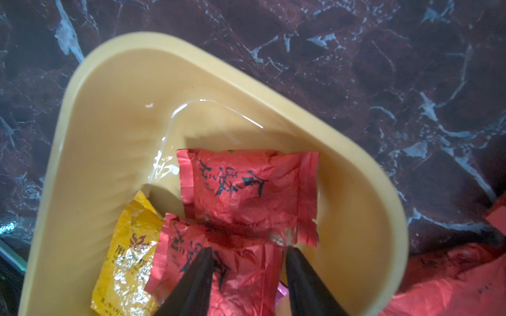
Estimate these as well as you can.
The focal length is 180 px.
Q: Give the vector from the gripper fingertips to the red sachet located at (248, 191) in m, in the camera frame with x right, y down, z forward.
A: (-0.001, -0.031, 0.010)
